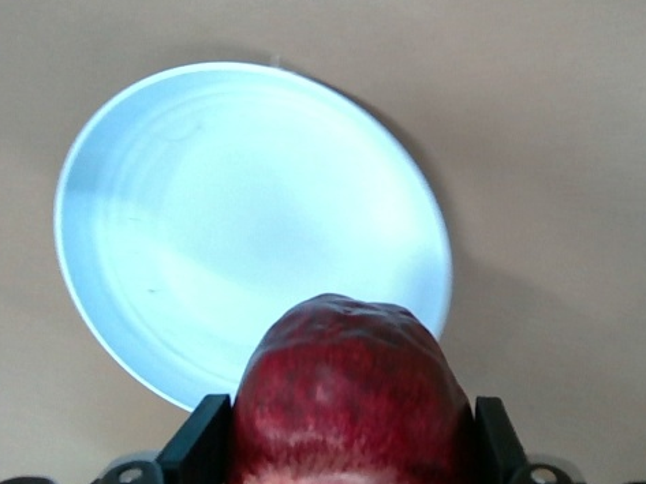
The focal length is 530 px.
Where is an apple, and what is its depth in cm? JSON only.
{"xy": [351, 449], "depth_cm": 11.7}
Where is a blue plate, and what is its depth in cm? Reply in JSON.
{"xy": [231, 192], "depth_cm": 26.3}
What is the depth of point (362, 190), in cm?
25.1
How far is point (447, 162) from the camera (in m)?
0.250
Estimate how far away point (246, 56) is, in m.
0.243
